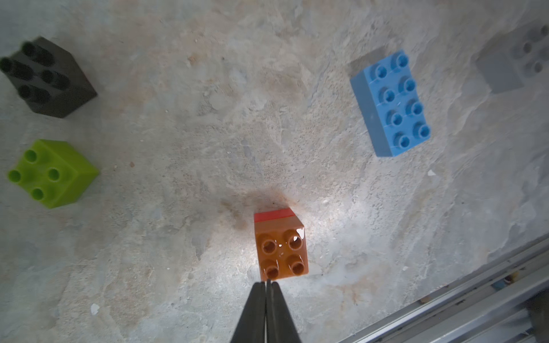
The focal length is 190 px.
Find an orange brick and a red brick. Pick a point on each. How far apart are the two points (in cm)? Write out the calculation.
Orange brick: pixel (280, 255), depth: about 11.6 cm
Red brick: pixel (273, 215), depth: about 14.4 cm
Offset in the image plane: about 1.8 cm
Depth offset = 14.4 - 11.6 = 2.8 cm
Total distance = sqrt(offset in the image plane^2 + depth offset^2) = sqrt(1.8^2 + 2.8^2) = 3.3 cm
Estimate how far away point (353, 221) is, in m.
0.16
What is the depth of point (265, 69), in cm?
14.2
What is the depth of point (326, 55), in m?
0.14
